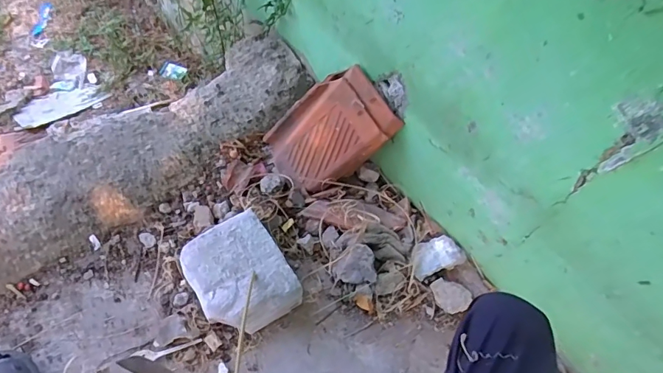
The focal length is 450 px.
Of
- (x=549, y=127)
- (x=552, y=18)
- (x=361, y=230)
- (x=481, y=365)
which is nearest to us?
(x=481, y=365)

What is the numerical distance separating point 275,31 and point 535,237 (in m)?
0.872

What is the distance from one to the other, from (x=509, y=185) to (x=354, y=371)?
0.482 meters

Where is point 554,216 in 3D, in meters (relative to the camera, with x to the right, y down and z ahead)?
(0.381, 0.054, 0.809)

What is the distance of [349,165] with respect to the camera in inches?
43.30

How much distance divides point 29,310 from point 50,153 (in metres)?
0.389

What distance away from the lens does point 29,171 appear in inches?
40.82

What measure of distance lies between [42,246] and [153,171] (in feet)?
0.998

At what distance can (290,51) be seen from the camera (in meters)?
1.287

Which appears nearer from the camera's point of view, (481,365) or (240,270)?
(481,365)

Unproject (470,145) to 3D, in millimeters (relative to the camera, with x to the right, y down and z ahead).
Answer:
(265, -77, 896)

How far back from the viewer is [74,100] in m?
1.876

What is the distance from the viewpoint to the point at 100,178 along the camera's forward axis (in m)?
1.056

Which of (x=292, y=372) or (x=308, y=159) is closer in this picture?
(x=292, y=372)

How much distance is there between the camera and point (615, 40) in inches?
24.35

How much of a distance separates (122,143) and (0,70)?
1.415 m

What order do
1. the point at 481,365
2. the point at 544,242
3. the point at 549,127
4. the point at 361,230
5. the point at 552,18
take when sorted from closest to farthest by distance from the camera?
the point at 481,365 → the point at 552,18 → the point at 549,127 → the point at 544,242 → the point at 361,230

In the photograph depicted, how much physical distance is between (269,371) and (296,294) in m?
0.172

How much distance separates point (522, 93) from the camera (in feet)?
2.491

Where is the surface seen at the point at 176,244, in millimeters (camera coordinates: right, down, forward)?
(-366, 137, 1032)

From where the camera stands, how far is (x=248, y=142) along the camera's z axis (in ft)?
4.000

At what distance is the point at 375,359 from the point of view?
0.945m

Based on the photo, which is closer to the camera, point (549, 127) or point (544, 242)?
point (549, 127)
